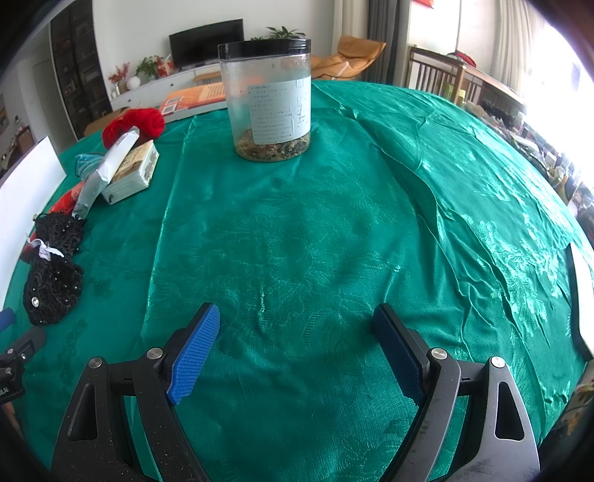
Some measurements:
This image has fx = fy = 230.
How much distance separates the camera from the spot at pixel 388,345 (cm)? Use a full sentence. In camera coordinates, the spot at pixel 388,345 has a depth of 8.9 centimetres.
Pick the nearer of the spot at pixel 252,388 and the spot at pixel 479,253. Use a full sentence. Comparing the spot at pixel 252,388 and the spot at pixel 479,253, the smaller distance from the camera belongs to the spot at pixel 252,388.
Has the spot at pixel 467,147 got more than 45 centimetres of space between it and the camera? no
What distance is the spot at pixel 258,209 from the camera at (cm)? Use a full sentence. The spot at pixel 258,209 sits 16.9 centimetres from the camera.
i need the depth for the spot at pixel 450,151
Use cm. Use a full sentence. The picture puts the spot at pixel 450,151 at a depth of 24.1 centimetres.
